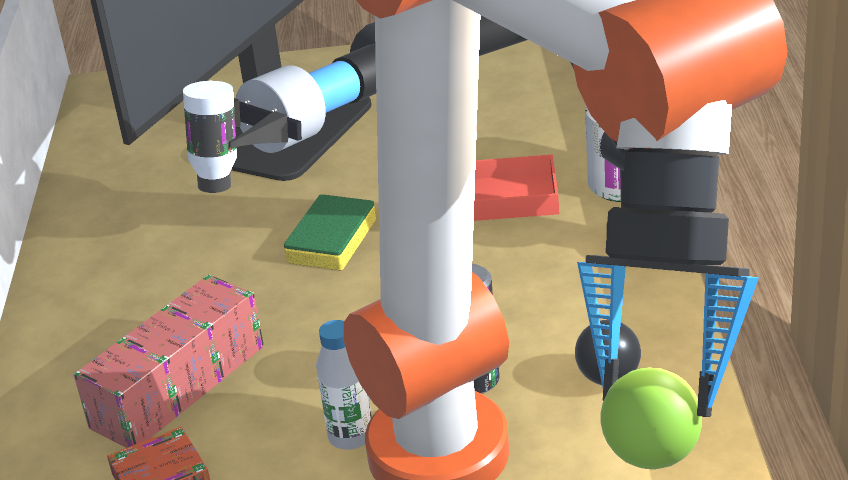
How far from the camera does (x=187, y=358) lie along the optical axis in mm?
1594

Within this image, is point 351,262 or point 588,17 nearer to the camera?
point 588,17

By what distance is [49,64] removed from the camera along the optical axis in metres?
2.15

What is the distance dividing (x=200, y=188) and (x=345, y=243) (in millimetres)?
417

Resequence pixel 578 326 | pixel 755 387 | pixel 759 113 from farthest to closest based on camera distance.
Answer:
pixel 759 113 > pixel 755 387 > pixel 578 326

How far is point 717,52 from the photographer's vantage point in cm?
109.0

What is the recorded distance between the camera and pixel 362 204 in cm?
185.7

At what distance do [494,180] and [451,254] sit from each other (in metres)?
0.60

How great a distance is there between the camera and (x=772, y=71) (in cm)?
112.9

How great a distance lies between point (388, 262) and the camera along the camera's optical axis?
1.34m

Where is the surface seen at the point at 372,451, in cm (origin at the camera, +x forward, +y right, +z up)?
(148.6, -4.9, -20.1)

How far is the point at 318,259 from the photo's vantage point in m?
1.80

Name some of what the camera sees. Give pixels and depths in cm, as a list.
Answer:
- box [169, 361]: 157.2 cm

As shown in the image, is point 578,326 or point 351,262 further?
point 351,262

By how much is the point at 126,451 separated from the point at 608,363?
0.57 metres

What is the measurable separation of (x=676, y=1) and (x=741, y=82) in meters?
0.08

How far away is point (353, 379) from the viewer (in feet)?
4.91

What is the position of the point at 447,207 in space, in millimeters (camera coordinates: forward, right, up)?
(1286, 19, 27)
